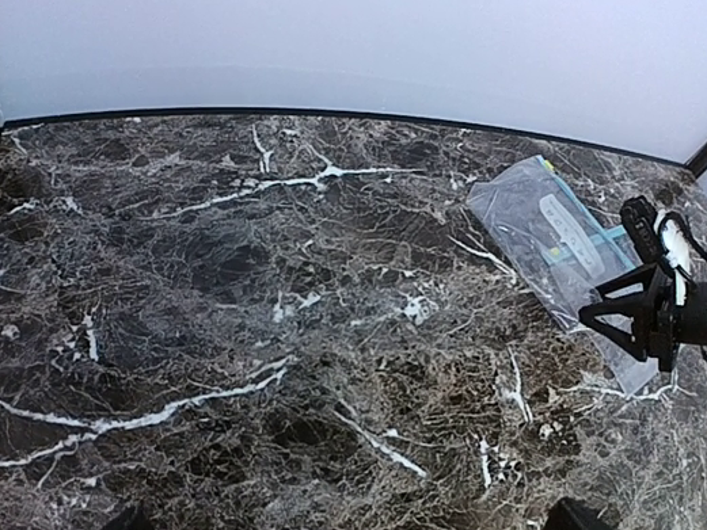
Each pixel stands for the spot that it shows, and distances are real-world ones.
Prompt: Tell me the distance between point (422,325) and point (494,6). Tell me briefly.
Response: approx 14 inches

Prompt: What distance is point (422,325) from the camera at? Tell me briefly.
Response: 15 inches from the camera.

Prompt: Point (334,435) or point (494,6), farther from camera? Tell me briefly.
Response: Point (494,6), I'd say.

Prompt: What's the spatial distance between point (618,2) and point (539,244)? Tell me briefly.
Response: Around 13 inches.

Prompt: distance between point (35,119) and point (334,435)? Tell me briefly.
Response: My estimate is 18 inches.

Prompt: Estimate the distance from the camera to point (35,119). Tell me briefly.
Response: Around 17 inches.

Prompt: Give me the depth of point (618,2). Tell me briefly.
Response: Approximately 18 inches.

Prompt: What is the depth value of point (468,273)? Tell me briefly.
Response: The camera is 17 inches from point (468,273).

